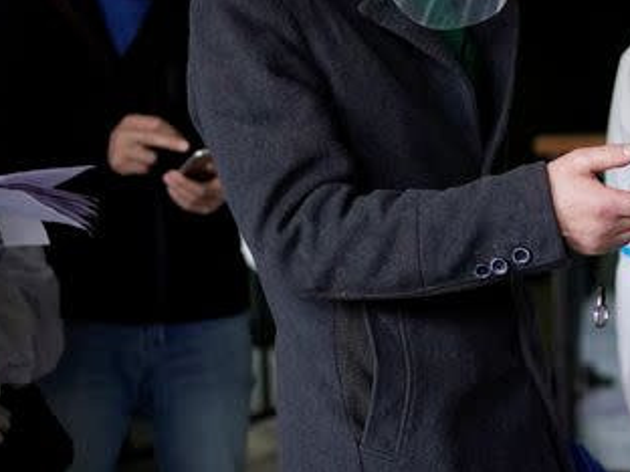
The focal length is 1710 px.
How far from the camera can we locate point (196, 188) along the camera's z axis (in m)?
2.80

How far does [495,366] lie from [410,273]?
0.19 metres

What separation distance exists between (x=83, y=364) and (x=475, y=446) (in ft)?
4.29

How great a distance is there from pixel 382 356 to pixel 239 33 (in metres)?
0.35

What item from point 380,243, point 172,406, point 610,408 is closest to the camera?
point 380,243

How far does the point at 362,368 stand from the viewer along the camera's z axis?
170 centimetres

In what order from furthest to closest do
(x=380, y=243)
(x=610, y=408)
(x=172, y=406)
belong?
(x=610, y=408)
(x=172, y=406)
(x=380, y=243)

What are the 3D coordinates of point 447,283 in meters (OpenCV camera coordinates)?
(0.13, 0.05, 1.62)

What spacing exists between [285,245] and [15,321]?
89cm

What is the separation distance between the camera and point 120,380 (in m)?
2.93

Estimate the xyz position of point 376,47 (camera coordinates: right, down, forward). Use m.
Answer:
(0.06, -0.20, 1.77)

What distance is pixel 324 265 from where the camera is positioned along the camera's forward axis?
1.64 meters

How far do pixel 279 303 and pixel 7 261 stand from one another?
87cm

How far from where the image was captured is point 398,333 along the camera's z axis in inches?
67.1

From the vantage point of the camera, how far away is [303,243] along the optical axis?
5.43ft

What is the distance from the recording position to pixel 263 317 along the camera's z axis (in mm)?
6028

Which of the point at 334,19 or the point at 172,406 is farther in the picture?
the point at 172,406

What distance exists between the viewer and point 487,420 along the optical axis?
1.73 meters

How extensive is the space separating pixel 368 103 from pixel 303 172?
0.39ft

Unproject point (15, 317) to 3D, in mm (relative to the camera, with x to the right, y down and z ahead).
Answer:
(-427, 117, 2468)

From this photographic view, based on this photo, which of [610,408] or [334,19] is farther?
[610,408]

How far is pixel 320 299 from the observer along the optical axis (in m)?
1.71

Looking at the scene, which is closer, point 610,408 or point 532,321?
point 532,321
